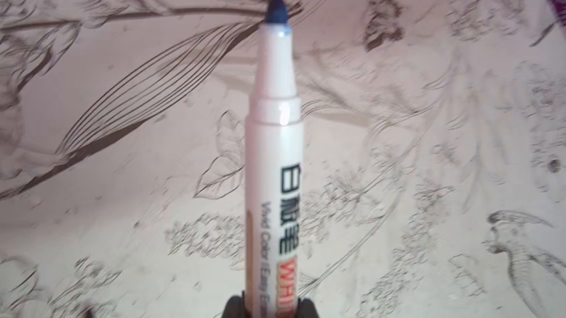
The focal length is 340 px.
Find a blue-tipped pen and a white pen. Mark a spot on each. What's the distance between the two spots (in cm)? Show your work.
Blue-tipped pen: at (275, 15), depth ≈ 7.7 cm
White pen: at (272, 124), depth ≈ 7.4 cm
Gap in the image plane ≈ 2.3 cm
Depth gap = 7.7 − 7.4 = 0.3 cm
Total distance = √(gap in the image plane² + depth gap²) = √(2.3² + 0.3²) = 2.3 cm
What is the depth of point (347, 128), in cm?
30.6
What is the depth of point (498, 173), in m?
0.372
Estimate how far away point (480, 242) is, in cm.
33.5
